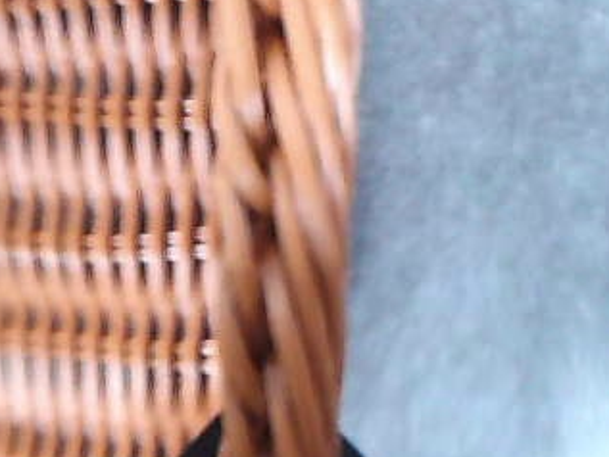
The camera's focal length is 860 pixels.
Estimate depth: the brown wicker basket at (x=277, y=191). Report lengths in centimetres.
8.8 centimetres
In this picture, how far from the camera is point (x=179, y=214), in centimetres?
15.5 centimetres
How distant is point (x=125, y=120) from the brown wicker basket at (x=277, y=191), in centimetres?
7.5 centimetres
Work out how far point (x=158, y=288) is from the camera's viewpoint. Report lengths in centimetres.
15.7 centimetres
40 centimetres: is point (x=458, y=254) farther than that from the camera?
no
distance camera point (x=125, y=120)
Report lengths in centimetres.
15.5 centimetres
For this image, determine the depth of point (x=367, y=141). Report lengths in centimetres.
15.5 centimetres
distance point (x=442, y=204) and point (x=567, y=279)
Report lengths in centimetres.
2.5 centimetres
